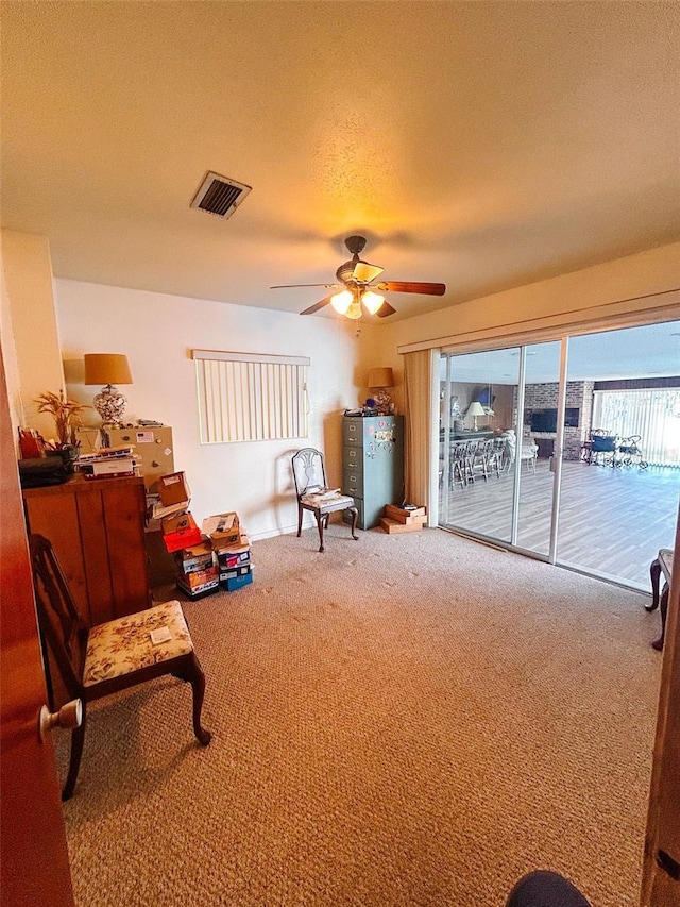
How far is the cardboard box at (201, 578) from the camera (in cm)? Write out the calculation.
Edge pixels: (178, 582), (219, 575)
Real span: about 32.6 cm
Apparent span = sqrt((219 - 178)^2 + (582 - 575)^2) = 42 px
Focal length: about 360 px
Depth = focal length * real span / apparent span = 360 * 32.6 / 42 = 279.4 cm
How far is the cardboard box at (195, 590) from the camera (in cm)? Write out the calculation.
Edge pixels: (178, 589), (219, 589)
Real span: about 33.0 cm
Apparent span = 219 - 178 = 41 px
Depth = focal length * real span / apparent span = 360 * 33.0 / 41 = 289.8 cm
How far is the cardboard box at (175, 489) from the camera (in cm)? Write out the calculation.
Edge pixels: (170, 473), (178, 504)
Real span: about 26.1 cm
Apparent span = sqrt((178 - 170)^2 + (504 - 473)^2) = 32 px
Depth = focal length * real span / apparent span = 360 * 26.1 / 32 = 293.6 cm
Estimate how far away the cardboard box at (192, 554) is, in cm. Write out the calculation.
Edge pixels: (176, 565), (212, 552)
Real span: about 30.4 cm
Apparent span = sqrt((212 - 176)^2 + (565 - 552)^2) = 38 px
Depth = focal length * real span / apparent span = 360 * 30.4 / 38 = 288.0 cm
